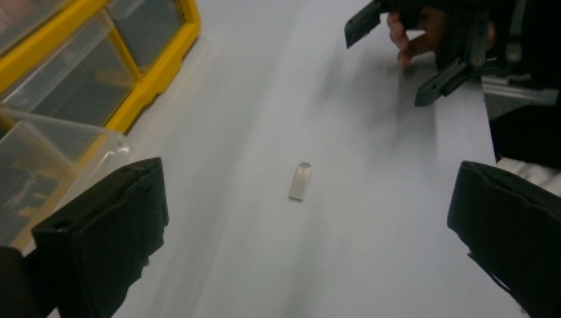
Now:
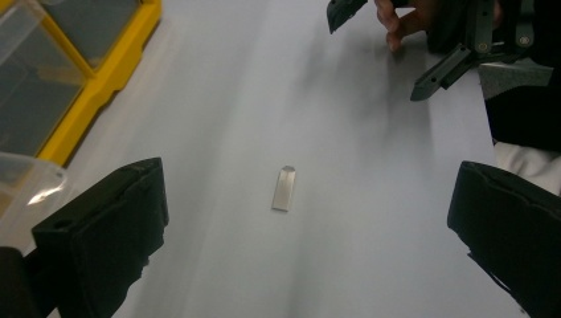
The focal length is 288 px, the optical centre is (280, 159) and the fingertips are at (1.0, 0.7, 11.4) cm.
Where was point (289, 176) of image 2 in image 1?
[305, 171]
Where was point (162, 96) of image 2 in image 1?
[196, 100]
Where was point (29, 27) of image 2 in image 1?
[100, 36]
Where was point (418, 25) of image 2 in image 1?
[427, 46]
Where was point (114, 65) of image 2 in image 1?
[159, 71]
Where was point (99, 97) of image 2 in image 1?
[144, 98]
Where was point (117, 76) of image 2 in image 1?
[160, 81]
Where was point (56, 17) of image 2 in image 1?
[120, 30]
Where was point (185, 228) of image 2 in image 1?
[207, 217]
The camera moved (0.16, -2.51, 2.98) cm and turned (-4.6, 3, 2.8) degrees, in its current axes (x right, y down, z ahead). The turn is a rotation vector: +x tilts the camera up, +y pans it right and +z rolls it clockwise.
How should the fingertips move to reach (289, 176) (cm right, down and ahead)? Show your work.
In image 1: (305, 171)
Lens distortion: small
Corrected for the turn = (305, 171) rotated by (4.6, -3, -2.8) degrees = (290, 147)
Shift in y = 147 - 176 = -29 px
Pixels from centre = 147 - 159 = -12 px
Depth = (focal length × move down - pixels from centre × move ahead) / shift = (288 × (-2.51) - (-12) × 2.98) / (-29) = (-722.88 - (-35.76)) / (-29) = -687.12 / (-29) = 23.7 cm
Right of the camera = (x - centre x) × depth / focal length = (289 - 280) × 23.7 / 288 = 0.7 cm
Down from the camera = (y - centre y) × depth / focal length = (176 - 159) × 23.7 / 288 = 1.4 cm
Offset = (right, down, depth) - fingertips = (0.7, 1.4, 23.7) - (1.0, 0.7, 11.4) = (-0.3, 0.7, 12.3) cm
If I closed now, would that point be between the fingertips? no
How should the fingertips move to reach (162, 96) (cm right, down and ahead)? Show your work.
In image 1: (196, 100)
Lens distortion: small
Corrected for the turn = (196, 100) rotated by (4.6, -3, -2.8) degrees = (174, 79)
Shift in y = 79 - 96 = -17 px
Pixels from centre = 79 - 159 = -80 px
Depth = (focal length × move down - pixels from centre × move ahead) / shift = (288 × (-2.51) - (-80) × 2.98) / (-17) = (-722.88 - (-238.4)) / (-17) = -484.48 / (-17) = 28.5 cm
Right of the camera = (x - centre x) × depth / focal length = (162 - 280) × 28.5 / 288 = -11.7 cm
Down from the camera = (y - centre y) × depth / focal length = (96 - 159) × 28.5 / 288 = -6.2 cm
Offset = (right, down, depth) - fingertips = (-11.7, -6.2, 28.5) - (1.0, 0.7, 11.4) = (-12.7, -6.9, 17.1) cm
If I closed now, would that point be between the fingertips? no
